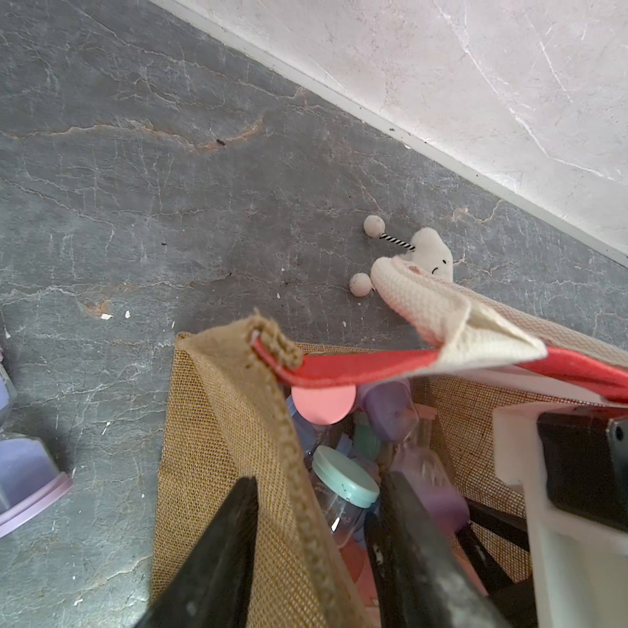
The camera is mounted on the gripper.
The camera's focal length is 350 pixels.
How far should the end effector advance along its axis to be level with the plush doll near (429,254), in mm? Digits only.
276
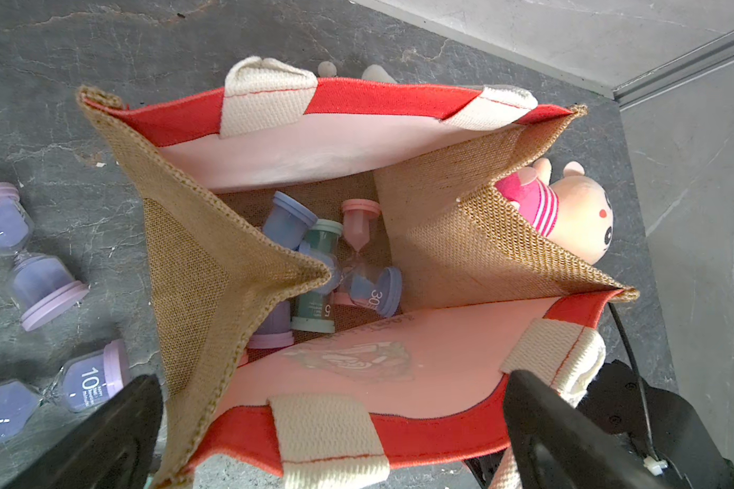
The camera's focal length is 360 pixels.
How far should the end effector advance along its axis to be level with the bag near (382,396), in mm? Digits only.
49
